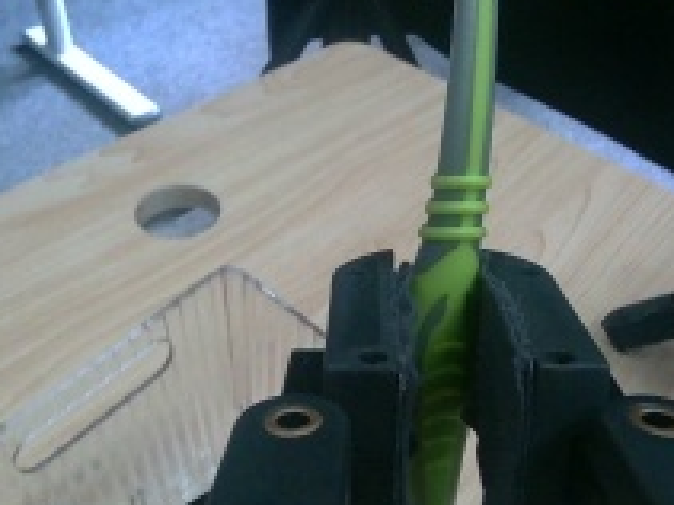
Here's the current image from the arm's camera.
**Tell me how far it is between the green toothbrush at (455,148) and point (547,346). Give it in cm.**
Measured point to point, the green toothbrush at (455,148) and point (547,346) are 3.3 centimetres apart.

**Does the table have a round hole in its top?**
Yes, there is a round hole in the tabletop.

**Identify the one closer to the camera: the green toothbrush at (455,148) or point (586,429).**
Of point (586,429) and the green toothbrush at (455,148), the one nearer the lens is point (586,429).

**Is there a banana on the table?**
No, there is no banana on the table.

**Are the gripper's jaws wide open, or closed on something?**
Closed on an object

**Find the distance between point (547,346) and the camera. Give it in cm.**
The z-distance from the camera to point (547,346) is 7.9 centimetres.

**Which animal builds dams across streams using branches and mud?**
Beavers build dams from branches and mud.

